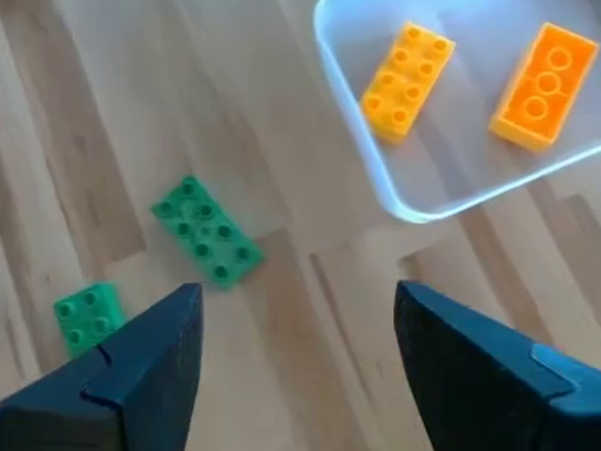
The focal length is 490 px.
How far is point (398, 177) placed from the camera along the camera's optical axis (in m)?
0.301

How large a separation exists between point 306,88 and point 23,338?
0.764 feet

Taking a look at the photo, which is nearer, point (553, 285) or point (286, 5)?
point (553, 285)

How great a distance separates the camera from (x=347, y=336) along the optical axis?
0.288m

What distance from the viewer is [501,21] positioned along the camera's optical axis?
0.312m

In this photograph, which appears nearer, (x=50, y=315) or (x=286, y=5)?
(x=50, y=315)

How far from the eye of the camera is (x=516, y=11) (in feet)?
1.027

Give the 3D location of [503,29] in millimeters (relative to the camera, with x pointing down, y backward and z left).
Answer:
(-121, -312, -124)

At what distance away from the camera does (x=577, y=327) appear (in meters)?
0.289

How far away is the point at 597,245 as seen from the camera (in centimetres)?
29.6

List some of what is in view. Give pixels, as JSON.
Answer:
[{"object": "clear bin", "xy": [491, 88]}]

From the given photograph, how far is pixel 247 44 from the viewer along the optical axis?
31.3cm

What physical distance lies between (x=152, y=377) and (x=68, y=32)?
1.042ft

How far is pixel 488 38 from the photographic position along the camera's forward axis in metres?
0.311

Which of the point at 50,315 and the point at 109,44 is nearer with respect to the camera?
the point at 50,315

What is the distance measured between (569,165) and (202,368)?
9.71 inches

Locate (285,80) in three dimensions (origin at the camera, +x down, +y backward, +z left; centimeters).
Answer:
(-9.1, -30.9, 1.0)

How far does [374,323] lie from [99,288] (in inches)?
6.26
